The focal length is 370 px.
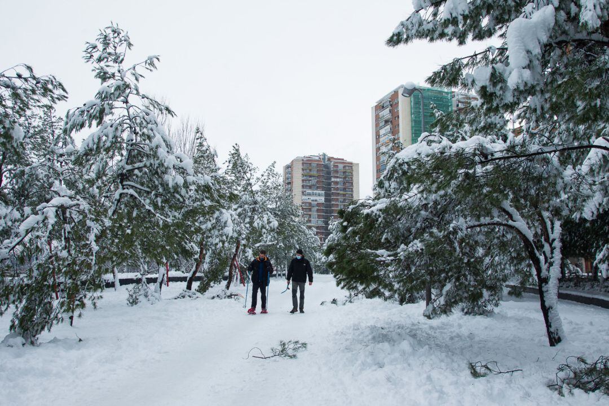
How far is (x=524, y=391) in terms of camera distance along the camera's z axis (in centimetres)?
406

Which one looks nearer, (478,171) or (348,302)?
(478,171)

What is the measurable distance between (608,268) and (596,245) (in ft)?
16.8

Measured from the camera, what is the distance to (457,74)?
477 centimetres

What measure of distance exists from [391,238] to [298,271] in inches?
226

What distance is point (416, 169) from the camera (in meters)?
5.45

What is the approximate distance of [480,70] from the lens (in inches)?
148

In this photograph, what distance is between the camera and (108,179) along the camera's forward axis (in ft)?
29.7

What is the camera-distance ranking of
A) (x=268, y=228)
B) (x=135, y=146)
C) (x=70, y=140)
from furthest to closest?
(x=268, y=228)
(x=70, y=140)
(x=135, y=146)

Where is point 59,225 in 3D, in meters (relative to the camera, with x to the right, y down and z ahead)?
(-4.48, 0.41, 6.73)

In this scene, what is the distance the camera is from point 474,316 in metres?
9.05

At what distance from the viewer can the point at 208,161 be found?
715 inches

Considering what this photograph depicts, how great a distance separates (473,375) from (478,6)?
4472 mm

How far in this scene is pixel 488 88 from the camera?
3.75 meters

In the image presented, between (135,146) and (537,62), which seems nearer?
(537,62)

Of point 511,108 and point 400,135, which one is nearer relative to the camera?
point 511,108

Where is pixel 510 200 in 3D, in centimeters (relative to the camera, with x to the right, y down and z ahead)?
(284, -4, 508)

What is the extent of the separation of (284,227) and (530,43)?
22.6 metres

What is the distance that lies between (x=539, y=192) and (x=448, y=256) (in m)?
1.45

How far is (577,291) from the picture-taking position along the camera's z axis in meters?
14.8

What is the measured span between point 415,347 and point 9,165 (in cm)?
1057

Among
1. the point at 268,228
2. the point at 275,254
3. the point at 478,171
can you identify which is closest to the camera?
the point at 478,171

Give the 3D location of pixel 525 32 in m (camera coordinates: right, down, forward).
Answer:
(2.09, -1.61, 3.48)
